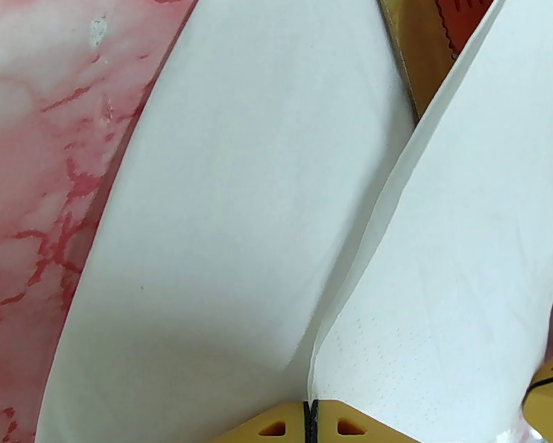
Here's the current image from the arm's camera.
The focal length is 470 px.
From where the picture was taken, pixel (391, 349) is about 10 cm away.
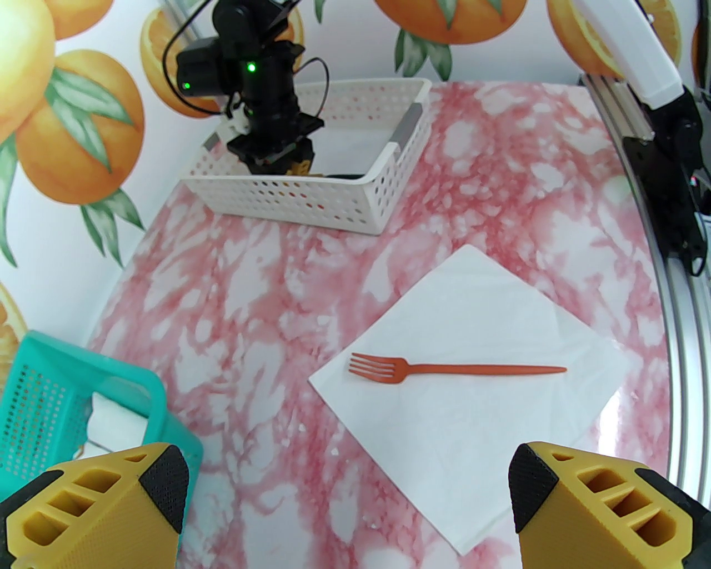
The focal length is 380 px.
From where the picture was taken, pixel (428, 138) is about 46 cm away.
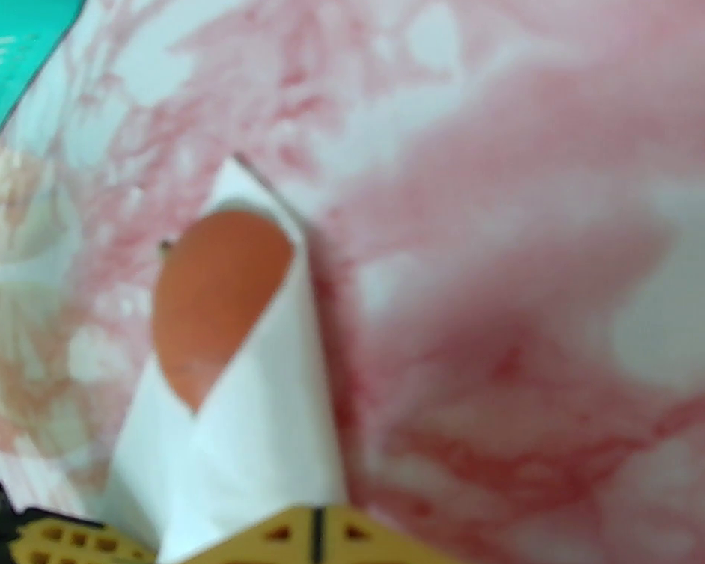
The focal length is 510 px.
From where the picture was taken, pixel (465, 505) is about 8 cm away.
